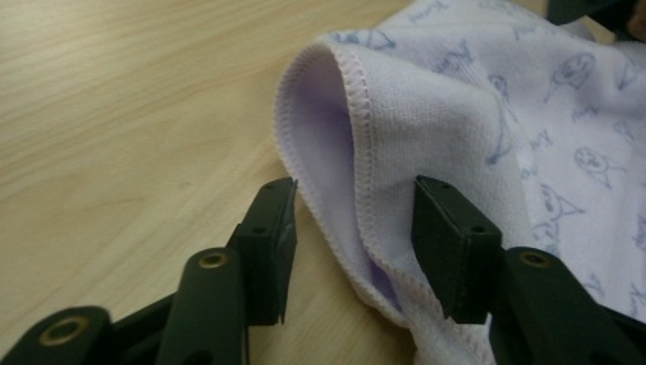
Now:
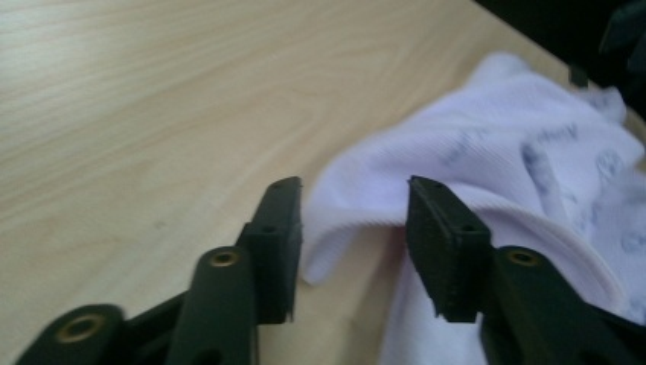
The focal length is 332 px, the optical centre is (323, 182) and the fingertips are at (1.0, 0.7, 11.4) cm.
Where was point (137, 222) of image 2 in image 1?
[162, 182]
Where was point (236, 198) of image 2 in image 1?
[265, 159]
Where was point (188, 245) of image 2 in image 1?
[214, 207]
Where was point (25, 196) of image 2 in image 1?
[44, 153]
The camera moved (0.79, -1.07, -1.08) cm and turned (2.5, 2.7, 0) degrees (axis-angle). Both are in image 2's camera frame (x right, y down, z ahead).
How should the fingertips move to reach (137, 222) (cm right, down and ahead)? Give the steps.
Match in image 1: (162, 182)
Lens distortion: small
Without the rotation = (162, 182) rotated by (-2.5, -2.7, 0) degrees = (142, 197)
Disparity in y = 197 - 222 = -25 px
Pixels from centre = 197 - 182 = 15 px
Depth = (focal length × move down - pixels from centre × move ahead) / disparity = (332 × (-1.07) - 15 × (-1.08)) / (-25) = (-355.24 - (-16.2)) / (-25) = -339.04 / (-25) = 13.6 cm
Right of the camera = (x - centre x) × depth / focal length = (137 - 323) × 13.6 / 332 = -7.6 cm
Down from the camera = (y - centre y) × depth / focal length = (222 - 182) × 13.6 / 332 = 1.6 cm
From the fingertips = (right, down, depth) - fingertips = (-7.6, 1.6, 13.6) - (1.0, 0.7, 11.4) = (-8.6, 0.9, 2.2) cm
Between the fingers? no
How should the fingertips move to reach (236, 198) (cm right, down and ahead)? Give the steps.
Match in image 1: (265, 159)
Lens distortion: small
Without the rotation = (265, 159) rotated by (-2.5, -2.7, 0) degrees = (249, 173)
Disparity in y = 173 - 198 = -25 px
Pixels from centre = 173 - 182 = -9 px
Depth = (focal length × move down - pixels from centre × move ahead) / disparity = (332 × (-1.07) - (-9) × (-1.08)) / (-25) = (-355.24 - 9.72) / (-25) = -364.96 / (-25) = 14.6 cm
Right of the camera = (x - centre x) × depth / focal length = (236 - 323) × 14.6 / 332 = -3.8 cm
Down from the camera = (y - centre y) × depth / focal length = (198 - 182) × 14.6 / 332 = 0.7 cm
From the fingertips = (right, down, depth) - fingertips = (-3.8, 0.7, 14.6) - (1.0, 0.7, 11.4) = (-4.8, 0.0, 3.2) cm
Between the fingers? no
